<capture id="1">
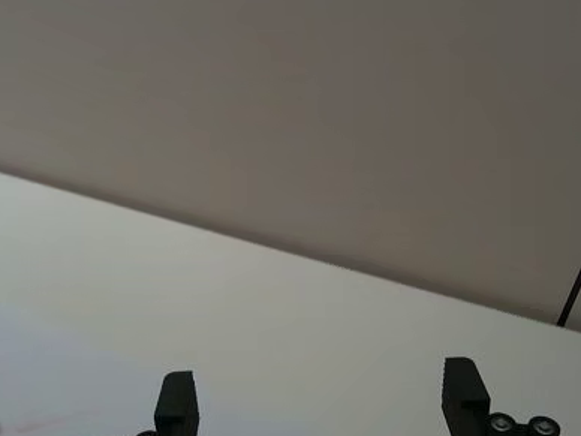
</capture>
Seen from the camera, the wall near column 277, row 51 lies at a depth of 13.7 inches.
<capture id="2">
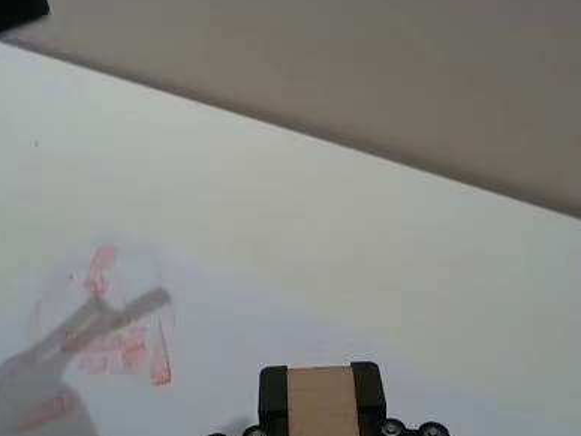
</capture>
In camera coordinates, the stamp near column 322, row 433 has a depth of 5.6 inches.
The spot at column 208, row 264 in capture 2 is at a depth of 12.5 inches.
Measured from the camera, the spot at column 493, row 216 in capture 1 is 13.9 inches away.
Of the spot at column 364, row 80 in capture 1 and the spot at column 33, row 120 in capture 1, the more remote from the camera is the spot at column 33, row 120 in capture 1.
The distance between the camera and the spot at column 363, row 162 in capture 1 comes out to 14.4 inches.
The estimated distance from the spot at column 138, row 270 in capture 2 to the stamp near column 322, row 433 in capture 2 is 7.8 inches.
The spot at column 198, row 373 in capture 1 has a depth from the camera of 13.2 inches.
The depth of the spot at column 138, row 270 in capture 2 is 12.5 inches.
